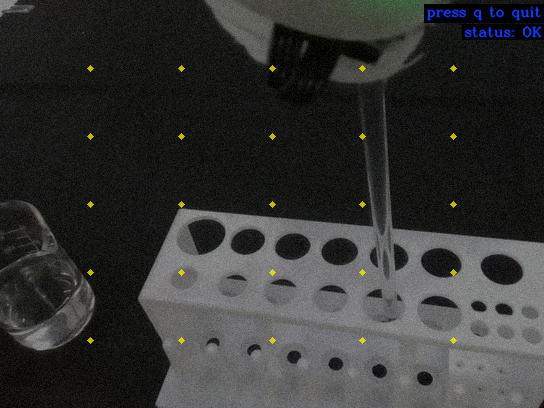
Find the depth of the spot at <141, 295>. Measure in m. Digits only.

0.306

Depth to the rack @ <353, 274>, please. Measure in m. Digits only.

0.299

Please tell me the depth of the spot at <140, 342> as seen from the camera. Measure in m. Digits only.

0.384

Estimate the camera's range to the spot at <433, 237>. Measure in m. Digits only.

0.310

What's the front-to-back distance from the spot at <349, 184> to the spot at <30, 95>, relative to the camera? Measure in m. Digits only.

0.160

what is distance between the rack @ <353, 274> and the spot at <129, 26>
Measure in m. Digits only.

0.557

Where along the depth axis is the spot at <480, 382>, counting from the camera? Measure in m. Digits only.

0.319

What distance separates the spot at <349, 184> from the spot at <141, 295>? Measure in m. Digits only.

0.228

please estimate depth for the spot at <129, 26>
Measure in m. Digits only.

0.713

